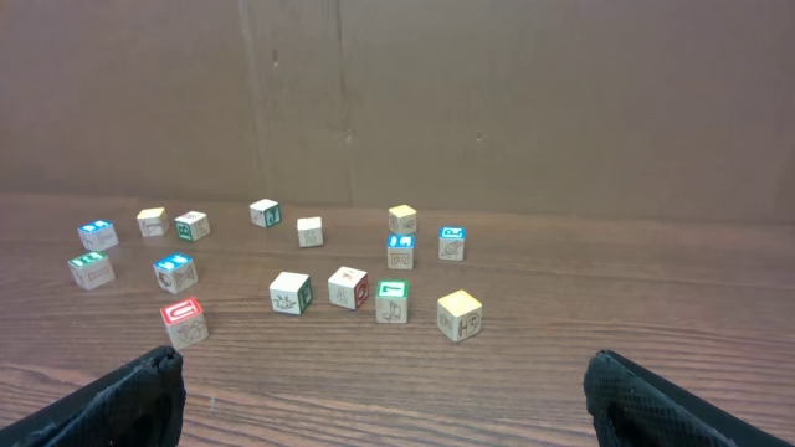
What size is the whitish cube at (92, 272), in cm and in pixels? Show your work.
Physical span ≈ 3.8 cm
Opposite edges: (86, 255), (98, 286)
Span in pixels = √((98 - 86)² + (286 - 255)²) = 33 px
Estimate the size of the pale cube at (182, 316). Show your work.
Physical span ≈ 4.1 cm
Opposite edges: (177, 302), (193, 344)
Span in pixels = √((193 - 177)² + (344 - 302)²) = 45 px
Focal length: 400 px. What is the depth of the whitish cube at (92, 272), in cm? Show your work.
Depth = focal length × physical span / span in pixels = 400 × 3.8 / 33 = 46.1 cm
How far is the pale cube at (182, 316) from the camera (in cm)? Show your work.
Depth = focal length × physical span / span in pixels = 400 × 4.1 / 45 = 36.4 cm
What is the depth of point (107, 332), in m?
0.388
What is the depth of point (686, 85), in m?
0.507
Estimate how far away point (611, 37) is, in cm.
49.8
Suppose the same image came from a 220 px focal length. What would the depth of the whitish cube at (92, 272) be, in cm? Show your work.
Depth = focal length × physical span / span in pixels = 220 × 3.8 / 33 = 25.3 cm
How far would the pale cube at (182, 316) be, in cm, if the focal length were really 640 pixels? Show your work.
Depth = focal length × physical span / span in pixels = 640 × 4.1 / 45 = 58.3 cm
